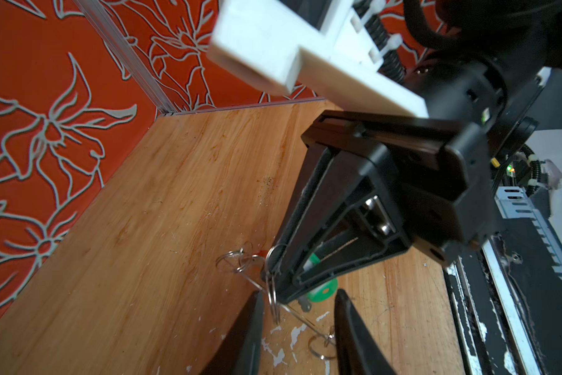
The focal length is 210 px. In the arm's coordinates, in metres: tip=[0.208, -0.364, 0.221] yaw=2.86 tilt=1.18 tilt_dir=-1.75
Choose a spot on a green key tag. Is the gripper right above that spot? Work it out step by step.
Green key tag: at (324, 292)
Going straight down, the gripper lands at: (335, 342)
Error right in the image: about 0.008 m (measured parallel to the ground, though from here the point appears left of the landing spot)
Error up in the image: about 0.014 m
Image right, in the arm's axes = (cos(yaw), sin(yaw)) = (cos(2.86), sin(2.86)) = (-0.961, 0.278)
Image up, in the arm's axes = (-sin(yaw), cos(yaw)) = (-0.278, -0.961)
Move = error right * image right + error up * image up = 0.008 * (-0.961, 0.278) + 0.014 * (-0.278, -0.961) = (-0.012, -0.011) m
New position = tip + move = (0.208, -0.364) + (-0.012, -0.011) = (0.196, -0.375) m
Length of the move = sqrt((-0.012)^2 + (-0.011)^2) = 0.016 m
Lined up (within 0.02 m)? 0.016 < 0.02, so yes
